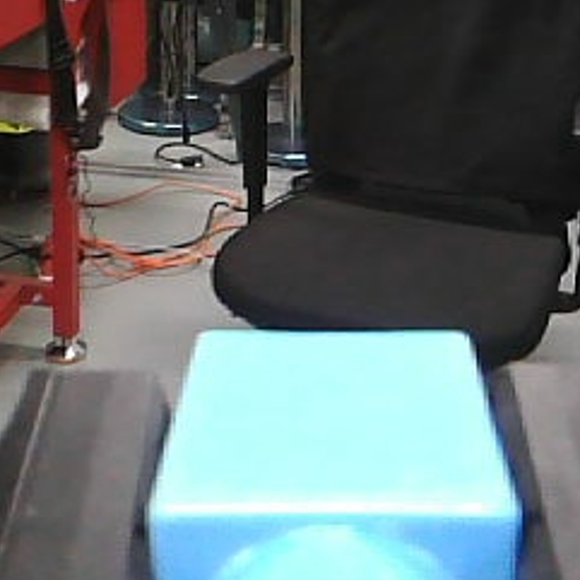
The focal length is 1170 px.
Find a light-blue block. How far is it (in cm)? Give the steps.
Location: (335, 509)
Edge pixels: (152, 539), (518, 539)
Apparent span = 518 - 152 = 366 px
Physical span ≈ 2.6 cm
Depth = focal length · physical span / apparent span = 1170 · 2.6 / 366 = 8.3 cm
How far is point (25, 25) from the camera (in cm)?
203.8
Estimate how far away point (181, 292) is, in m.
2.448
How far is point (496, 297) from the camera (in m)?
1.761
